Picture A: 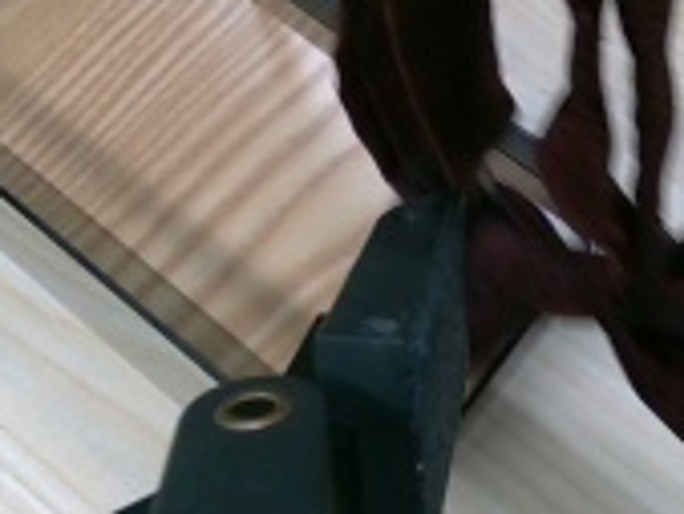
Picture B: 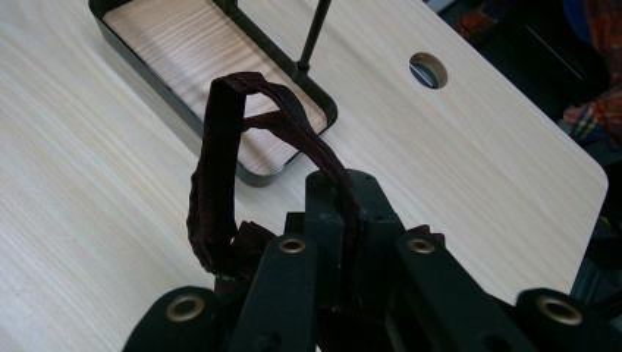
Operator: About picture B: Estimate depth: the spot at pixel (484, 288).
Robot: The camera is separated from the spot at pixel (484, 288) by 28.5 centimetres.
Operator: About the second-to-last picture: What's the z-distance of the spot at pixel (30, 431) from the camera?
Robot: The spot at pixel (30, 431) lies at roughly 25.8 centimetres from the camera.
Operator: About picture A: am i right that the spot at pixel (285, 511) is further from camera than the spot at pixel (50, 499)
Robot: Nope.
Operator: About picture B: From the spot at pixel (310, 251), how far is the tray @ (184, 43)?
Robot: The distance from the spot at pixel (310, 251) to the tray @ (184, 43) is 26.5 centimetres.
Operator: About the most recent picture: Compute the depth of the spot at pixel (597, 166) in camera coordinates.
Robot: From the lens, the spot at pixel (597, 166) is about 38.0 centimetres away.
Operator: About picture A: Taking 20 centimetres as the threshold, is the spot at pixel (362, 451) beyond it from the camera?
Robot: Nope.
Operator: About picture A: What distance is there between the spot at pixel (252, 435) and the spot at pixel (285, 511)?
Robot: The vector from the spot at pixel (252, 435) to the spot at pixel (285, 511) has a length of 1.0 centimetres.
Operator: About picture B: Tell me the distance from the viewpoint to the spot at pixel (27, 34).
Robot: Along the camera's viewing axis, the spot at pixel (27, 34) is 25.1 centimetres out.
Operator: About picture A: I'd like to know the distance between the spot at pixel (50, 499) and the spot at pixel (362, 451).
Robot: Between the spot at pixel (50, 499) and the spot at pixel (362, 451), the distance is 19.4 centimetres.
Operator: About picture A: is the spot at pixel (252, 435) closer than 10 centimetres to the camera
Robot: Yep.
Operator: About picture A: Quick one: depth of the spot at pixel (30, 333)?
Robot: The spot at pixel (30, 333) sits 26.8 centimetres from the camera.
